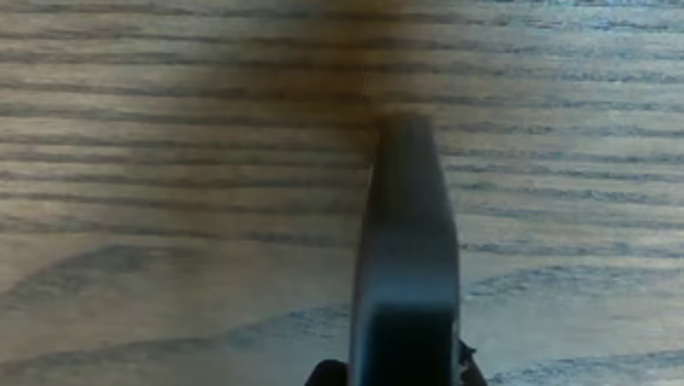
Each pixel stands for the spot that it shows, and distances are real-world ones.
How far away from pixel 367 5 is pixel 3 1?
0.218ft

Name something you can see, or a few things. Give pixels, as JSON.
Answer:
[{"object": "phone", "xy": [402, 265]}]

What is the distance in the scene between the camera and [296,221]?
5.32 inches

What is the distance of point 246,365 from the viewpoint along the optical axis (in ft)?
0.476

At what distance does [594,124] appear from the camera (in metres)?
0.124

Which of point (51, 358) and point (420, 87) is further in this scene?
point (51, 358)

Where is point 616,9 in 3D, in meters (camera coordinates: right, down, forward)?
(0.047, -0.031, 0.118)

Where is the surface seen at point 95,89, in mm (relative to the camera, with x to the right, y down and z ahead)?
(-45, -19, 133)

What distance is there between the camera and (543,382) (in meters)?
0.139

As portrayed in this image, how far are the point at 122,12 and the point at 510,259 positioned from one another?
0.274 ft

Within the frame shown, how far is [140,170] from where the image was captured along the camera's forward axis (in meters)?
0.136

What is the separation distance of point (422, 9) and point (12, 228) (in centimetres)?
9.0

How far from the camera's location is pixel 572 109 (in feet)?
0.405

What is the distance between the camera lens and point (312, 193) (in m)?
0.133

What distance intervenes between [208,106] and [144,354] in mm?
53

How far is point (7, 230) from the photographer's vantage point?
0.468 feet

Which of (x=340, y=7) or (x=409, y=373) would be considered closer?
(x=409, y=373)
